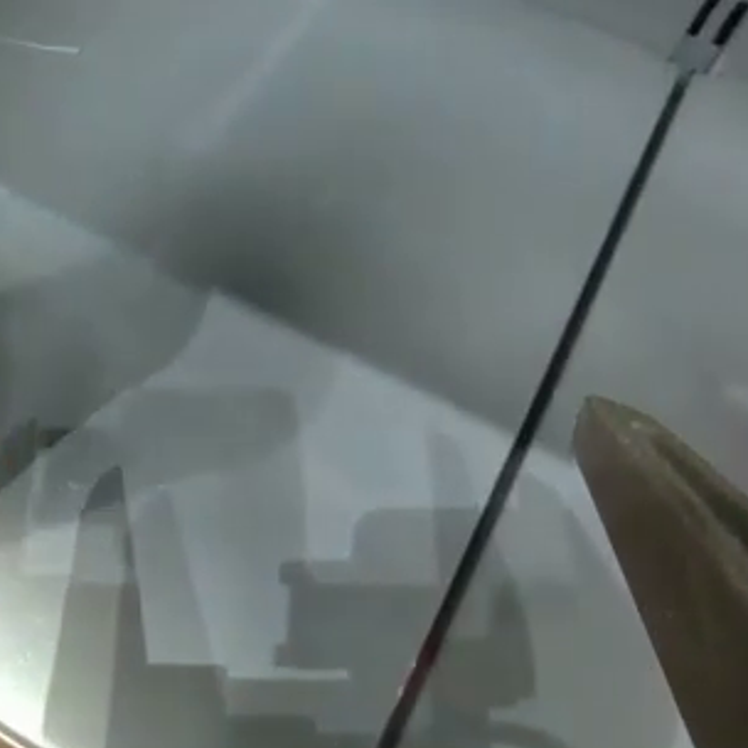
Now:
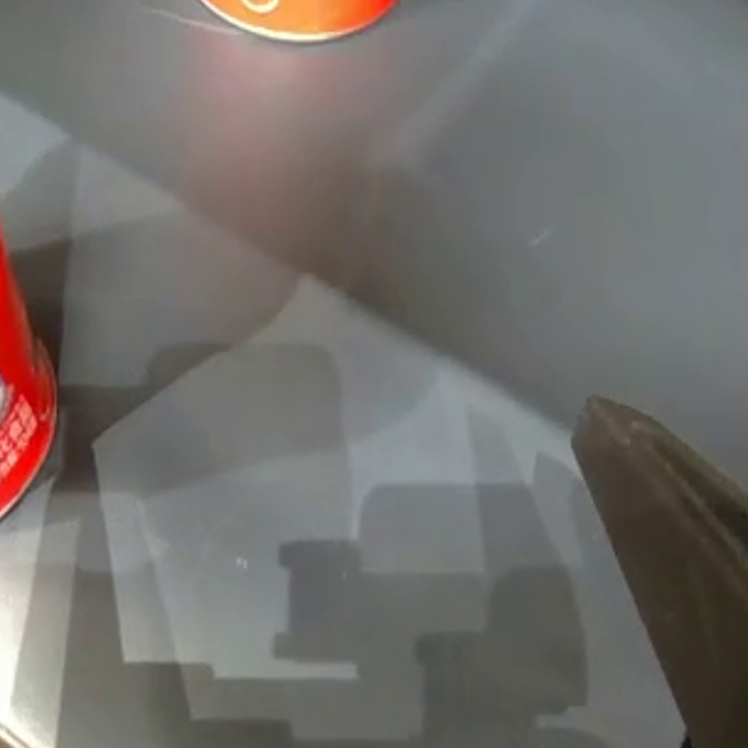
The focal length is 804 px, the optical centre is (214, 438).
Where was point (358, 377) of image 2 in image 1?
[278, 390]
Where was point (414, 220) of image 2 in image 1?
[320, 233]
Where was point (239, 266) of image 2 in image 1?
[155, 294]
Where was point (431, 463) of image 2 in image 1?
[356, 467]
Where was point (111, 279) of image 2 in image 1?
[30, 317]
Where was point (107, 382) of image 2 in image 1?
[33, 419]
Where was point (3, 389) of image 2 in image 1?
out of view
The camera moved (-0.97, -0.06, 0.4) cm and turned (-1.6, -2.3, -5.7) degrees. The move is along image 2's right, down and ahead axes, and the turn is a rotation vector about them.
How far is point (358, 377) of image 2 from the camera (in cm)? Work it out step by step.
Match in image 1: (278, 390)
Lens distortion: small
With the camera's turn undone = (278, 390) rotated by (1.6, 2.3, 5.7) degrees = (316, 375)
Shift in x = 316 - 358 = -42 px
Pixels from centre = 316 - 214 = 102 px
Depth = (focal length * move right - pixels from centre * move ahead) / shift = (804 * (-0.97) - 102 * 0.4) / (-42) = (-779.88 - 40.8) / (-42) = -820.68 / (-42) = 19.5 cm
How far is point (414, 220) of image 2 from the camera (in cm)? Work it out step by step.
Match in image 1: (320, 233)
Lens distortion: small
With the camera's turn undone = (320, 233) rotated by (1.6, 2.3, 5.7) degrees = (375, 221)
Shift in x = 375 - 414 = -39 px
Pixels from centre = 375 - 214 = 161 px
Depth = (focal length * move right - pixels from centre * move ahead) / shift = (804 * (-0.97) - 161 * 0.4) / (-39) = (-779.88 - 64.4) / (-39) = -844.28 / (-39) = 21.6 cm
